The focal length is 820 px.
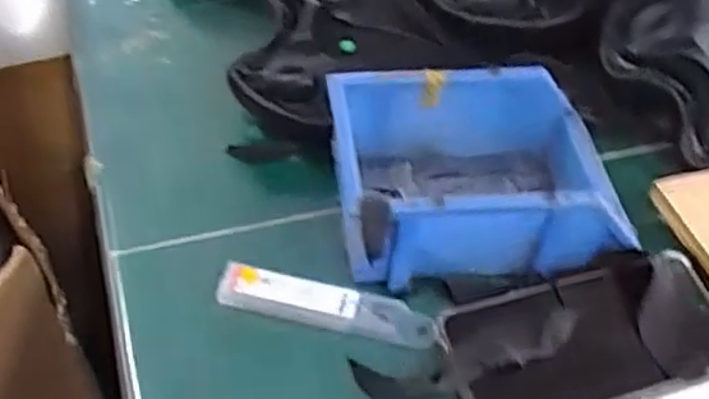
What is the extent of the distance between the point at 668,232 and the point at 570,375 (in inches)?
6.27

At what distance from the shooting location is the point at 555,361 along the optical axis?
452 millimetres

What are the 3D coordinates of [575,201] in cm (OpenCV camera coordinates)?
(12.4, 0.1, 46.2)

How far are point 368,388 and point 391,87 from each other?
19.5 centimetres

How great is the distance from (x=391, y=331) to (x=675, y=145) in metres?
0.264

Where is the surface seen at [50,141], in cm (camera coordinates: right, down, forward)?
(-35.5, -6.8, 95.9)

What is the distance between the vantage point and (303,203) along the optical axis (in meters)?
0.551

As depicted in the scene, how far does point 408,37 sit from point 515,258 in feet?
0.657

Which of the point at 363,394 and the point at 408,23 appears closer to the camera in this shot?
the point at 363,394

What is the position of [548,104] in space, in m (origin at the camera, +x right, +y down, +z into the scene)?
(0.128, -0.063, 0.544)

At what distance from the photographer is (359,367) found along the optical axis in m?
0.450

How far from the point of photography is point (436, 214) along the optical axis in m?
0.453

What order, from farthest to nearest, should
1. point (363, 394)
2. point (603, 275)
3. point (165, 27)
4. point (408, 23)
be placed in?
1. point (165, 27)
2. point (408, 23)
3. point (603, 275)
4. point (363, 394)

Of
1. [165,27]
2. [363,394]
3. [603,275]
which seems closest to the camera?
[363,394]

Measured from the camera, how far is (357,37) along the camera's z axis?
0.610 metres

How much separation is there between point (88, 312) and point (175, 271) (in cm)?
37.4

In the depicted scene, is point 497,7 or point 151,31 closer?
point 497,7

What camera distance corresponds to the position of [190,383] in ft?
1.497

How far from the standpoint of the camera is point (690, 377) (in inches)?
18.04

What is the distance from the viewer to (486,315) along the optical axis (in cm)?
46.6

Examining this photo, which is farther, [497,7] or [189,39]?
[189,39]

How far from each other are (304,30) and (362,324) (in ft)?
0.719

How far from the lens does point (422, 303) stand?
49.2 cm
